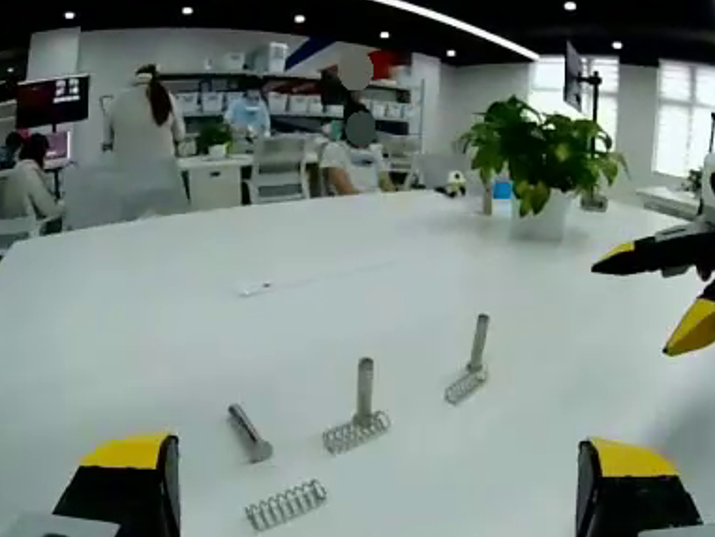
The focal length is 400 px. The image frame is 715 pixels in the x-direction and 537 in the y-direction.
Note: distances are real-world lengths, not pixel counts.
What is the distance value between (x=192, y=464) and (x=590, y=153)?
908mm

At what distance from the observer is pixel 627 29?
3434 millimetres

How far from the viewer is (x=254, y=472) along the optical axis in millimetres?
244

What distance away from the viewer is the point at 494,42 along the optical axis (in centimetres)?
541.9

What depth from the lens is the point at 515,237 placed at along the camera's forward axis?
34.40 inches

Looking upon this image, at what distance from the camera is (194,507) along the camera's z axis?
0.680 feet

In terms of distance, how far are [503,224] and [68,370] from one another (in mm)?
994

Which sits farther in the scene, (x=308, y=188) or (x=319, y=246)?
(x=308, y=188)

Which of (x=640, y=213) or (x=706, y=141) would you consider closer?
(x=640, y=213)

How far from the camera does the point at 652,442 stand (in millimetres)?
243

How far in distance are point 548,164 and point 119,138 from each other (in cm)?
230.3

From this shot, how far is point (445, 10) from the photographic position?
14.714 ft

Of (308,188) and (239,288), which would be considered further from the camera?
(308,188)

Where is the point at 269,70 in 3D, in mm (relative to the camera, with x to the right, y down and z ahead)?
(-1307, -2820, 5111)

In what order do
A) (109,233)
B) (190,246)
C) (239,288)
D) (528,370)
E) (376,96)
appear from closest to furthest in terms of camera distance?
1. (528,370)
2. (239,288)
3. (190,246)
4. (109,233)
5. (376,96)

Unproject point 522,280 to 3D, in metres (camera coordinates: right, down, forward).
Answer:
(0.269, 0.021, 0.611)

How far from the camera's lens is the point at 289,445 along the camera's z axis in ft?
0.89

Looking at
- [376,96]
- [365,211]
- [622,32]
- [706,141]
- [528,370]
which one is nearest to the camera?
[528,370]

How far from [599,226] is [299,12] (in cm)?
570.9

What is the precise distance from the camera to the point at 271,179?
304.6 centimetres

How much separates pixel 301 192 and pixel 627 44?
4868 mm

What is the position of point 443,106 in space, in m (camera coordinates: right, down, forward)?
(1.555, -2.991, 6.763)

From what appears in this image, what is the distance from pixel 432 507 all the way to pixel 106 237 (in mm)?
894
